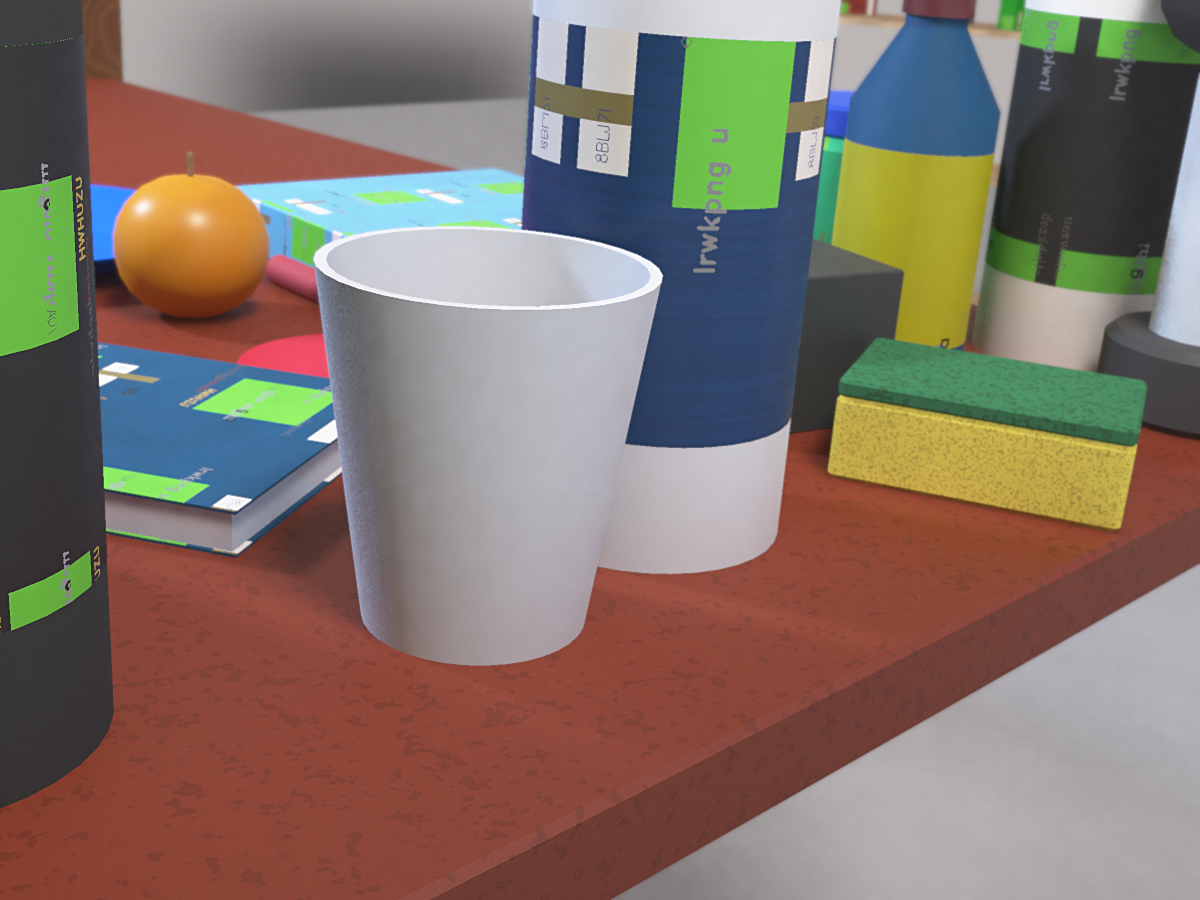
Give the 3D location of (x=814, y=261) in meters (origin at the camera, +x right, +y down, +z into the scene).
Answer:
(0.083, -0.073, 0.584)

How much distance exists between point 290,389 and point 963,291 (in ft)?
0.955

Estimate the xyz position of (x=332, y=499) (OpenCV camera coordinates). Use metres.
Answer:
(-0.086, 0.016, 0.488)

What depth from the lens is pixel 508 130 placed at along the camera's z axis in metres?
5.694

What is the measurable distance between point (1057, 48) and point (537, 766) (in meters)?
0.440

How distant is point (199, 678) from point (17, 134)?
14.9 centimetres

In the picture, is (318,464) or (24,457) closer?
(24,457)

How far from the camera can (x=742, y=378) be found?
17.22 inches

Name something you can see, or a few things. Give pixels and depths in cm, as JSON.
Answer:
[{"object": "cup", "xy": [480, 427], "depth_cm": 35.8}, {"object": "sponge", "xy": [989, 432], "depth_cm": 51.2}]

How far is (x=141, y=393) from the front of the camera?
1.730ft

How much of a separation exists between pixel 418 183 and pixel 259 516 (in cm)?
42.8

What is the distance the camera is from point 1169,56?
2.070 feet

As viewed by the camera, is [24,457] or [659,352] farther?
[659,352]

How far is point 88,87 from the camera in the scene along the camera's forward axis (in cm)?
132.6

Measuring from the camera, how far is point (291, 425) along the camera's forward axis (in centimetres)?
50.7

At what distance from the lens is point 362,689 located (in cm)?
37.5

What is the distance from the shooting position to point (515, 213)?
2.590 ft

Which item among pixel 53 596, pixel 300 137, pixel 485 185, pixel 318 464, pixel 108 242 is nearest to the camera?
pixel 53 596
